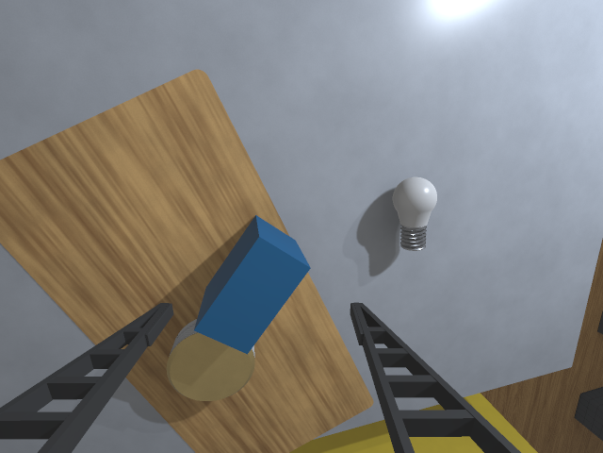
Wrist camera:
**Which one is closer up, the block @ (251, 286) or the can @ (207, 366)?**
the block

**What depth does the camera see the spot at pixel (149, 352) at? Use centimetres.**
29.0 cm

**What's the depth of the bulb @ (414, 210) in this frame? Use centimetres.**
26.5 cm

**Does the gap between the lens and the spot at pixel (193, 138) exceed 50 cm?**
no

